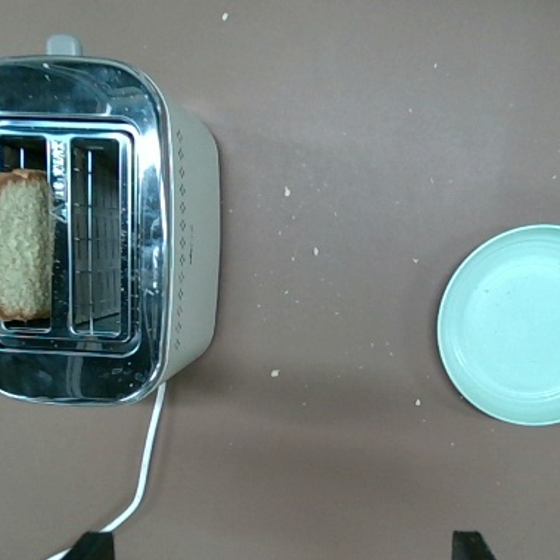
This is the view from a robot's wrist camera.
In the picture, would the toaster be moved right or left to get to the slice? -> left
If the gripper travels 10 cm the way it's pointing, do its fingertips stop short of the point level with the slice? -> yes
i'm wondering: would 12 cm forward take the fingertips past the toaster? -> no
